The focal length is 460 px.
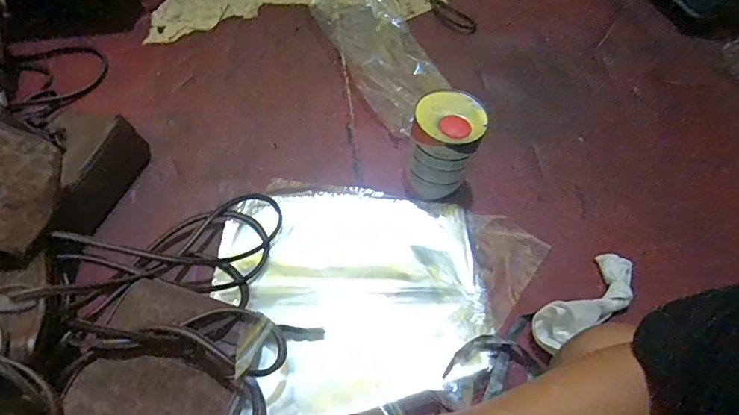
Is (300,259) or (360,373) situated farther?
(300,259)

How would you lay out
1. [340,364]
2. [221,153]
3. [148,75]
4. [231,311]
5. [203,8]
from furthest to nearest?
1. [203,8]
2. [148,75]
3. [221,153]
4. [340,364]
5. [231,311]

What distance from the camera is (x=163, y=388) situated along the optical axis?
1.619ft

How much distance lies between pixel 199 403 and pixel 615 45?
0.954 m

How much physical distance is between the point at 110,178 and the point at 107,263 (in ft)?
0.564

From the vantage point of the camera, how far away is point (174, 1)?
97.4cm

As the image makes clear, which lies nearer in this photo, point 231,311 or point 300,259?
point 231,311

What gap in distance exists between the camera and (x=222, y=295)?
23.64 inches

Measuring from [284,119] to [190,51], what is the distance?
0.273 meters

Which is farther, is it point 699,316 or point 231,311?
point 231,311

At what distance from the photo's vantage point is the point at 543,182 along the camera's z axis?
30.41 inches

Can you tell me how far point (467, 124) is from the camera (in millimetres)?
617

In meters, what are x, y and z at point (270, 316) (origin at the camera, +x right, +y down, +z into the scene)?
(-0.131, 0.144, 0.607)

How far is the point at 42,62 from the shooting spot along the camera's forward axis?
2.741 feet

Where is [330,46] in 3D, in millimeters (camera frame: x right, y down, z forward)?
(-77, -314, 895)

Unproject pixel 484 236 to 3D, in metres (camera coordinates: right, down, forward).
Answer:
(0.171, 0.044, 0.677)

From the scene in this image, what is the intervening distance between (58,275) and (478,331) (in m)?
0.525

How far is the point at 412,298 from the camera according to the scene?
612 mm

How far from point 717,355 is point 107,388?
22.31 inches

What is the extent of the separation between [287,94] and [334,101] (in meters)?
0.092

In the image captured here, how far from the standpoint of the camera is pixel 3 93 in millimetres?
751

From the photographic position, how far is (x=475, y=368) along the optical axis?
0.572 m

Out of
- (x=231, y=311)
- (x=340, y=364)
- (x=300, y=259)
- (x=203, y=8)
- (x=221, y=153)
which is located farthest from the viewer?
(x=203, y=8)
